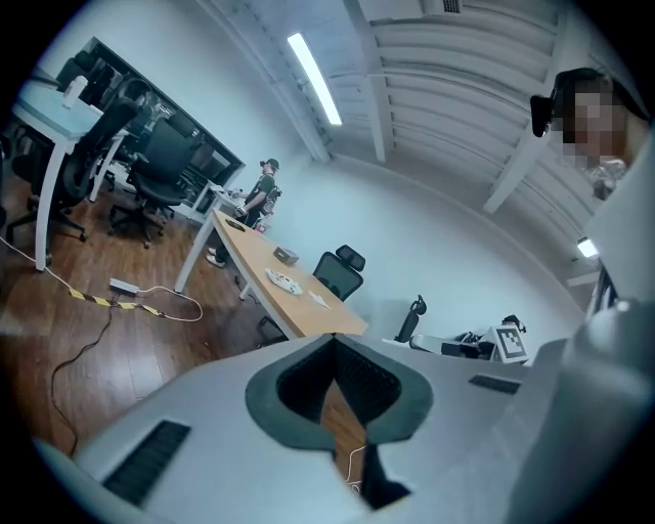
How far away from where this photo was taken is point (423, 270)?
174.0 centimetres

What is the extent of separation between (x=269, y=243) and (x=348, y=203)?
5.014 feet

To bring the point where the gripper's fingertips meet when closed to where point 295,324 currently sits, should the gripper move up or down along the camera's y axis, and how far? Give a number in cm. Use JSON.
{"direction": "down", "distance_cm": 15.3}

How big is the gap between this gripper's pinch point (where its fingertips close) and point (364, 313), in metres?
1.914

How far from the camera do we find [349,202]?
2331mm

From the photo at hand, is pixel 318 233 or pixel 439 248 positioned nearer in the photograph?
pixel 439 248

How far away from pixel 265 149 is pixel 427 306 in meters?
3.703

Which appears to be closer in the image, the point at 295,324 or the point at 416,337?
the point at 416,337

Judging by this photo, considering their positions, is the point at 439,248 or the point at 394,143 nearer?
the point at 439,248

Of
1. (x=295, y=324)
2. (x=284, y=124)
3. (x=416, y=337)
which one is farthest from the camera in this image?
(x=284, y=124)

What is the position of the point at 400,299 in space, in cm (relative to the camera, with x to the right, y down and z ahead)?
(86.6, 49.9, 176.0)

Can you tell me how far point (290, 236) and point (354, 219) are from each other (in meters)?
1.108

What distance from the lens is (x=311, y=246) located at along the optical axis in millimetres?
2367

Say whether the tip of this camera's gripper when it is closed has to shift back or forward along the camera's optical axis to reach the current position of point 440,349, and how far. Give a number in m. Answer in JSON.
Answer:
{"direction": "forward", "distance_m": 0.069}

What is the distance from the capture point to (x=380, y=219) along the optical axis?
2.090 m

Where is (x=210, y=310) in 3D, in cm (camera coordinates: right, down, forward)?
(-101.4, 44.2, 108.2)

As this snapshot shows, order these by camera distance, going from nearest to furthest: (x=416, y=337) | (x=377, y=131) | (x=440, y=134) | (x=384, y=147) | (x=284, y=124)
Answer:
(x=416, y=337) < (x=440, y=134) < (x=377, y=131) < (x=384, y=147) < (x=284, y=124)

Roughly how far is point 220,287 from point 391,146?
3.053 metres

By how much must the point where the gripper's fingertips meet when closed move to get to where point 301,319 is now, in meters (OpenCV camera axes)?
(-0.106, 0.157, 0.395)

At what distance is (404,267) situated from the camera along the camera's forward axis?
5.999 ft

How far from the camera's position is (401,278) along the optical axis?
5.952ft

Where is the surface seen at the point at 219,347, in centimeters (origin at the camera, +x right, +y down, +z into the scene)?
(-77.4, 62.4, 85.9)

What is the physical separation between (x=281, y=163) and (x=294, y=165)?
27.9cm

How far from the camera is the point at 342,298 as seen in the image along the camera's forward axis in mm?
1586

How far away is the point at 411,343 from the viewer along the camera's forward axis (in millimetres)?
209

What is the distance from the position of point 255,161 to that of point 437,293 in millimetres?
3668

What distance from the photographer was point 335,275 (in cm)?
162.8
